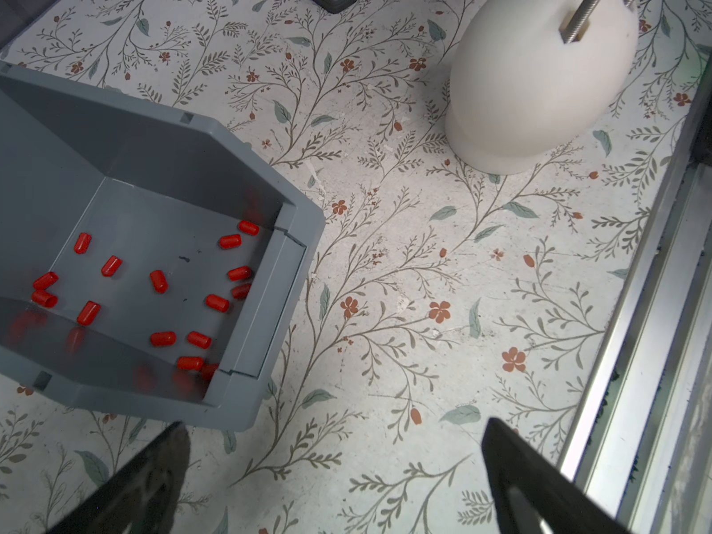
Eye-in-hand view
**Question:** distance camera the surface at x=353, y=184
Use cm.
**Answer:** 28.7 centimeters.

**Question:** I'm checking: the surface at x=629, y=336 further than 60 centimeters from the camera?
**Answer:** no

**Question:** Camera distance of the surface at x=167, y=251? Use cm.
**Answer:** The camera is 26.1 centimeters from the surface at x=167, y=251.

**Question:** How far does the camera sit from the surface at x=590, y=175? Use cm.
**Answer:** Estimated at 29.3 centimeters.

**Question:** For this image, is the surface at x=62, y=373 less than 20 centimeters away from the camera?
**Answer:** yes

